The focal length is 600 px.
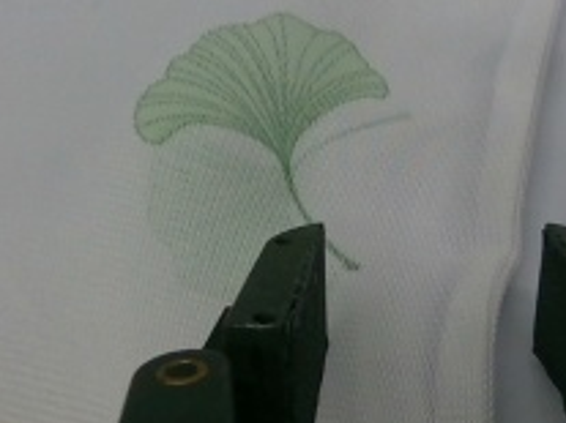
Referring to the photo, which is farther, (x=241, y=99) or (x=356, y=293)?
(x=241, y=99)

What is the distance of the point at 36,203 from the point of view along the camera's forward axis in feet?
0.487

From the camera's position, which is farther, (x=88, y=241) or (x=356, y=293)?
(x=88, y=241)

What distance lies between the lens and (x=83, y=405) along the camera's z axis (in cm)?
11.4

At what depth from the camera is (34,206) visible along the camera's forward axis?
0.486ft

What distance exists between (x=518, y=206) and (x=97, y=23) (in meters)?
0.123

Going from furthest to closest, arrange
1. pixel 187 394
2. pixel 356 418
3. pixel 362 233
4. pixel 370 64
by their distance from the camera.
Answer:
pixel 370 64
pixel 362 233
pixel 356 418
pixel 187 394

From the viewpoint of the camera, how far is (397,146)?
5.30 inches

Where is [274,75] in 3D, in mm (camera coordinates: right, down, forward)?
(-1, -34, 151)

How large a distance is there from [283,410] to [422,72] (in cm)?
9.9

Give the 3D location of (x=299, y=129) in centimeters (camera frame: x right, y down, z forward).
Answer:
(0.4, -1.9, 14.3)

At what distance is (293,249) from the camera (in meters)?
0.088

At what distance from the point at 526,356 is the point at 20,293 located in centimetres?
10.7

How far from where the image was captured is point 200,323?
110 millimetres

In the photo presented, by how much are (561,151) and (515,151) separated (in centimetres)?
1.0

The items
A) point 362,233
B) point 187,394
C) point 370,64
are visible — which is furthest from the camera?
point 370,64

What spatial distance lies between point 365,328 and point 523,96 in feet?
0.221

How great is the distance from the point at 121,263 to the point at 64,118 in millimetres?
45

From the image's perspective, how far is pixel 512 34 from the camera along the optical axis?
0.142 m

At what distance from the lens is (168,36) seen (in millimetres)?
165

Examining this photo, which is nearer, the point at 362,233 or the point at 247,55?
the point at 362,233

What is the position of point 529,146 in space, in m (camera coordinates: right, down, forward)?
(0.055, -0.015, 0.127)

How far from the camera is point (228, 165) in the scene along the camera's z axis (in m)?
0.142
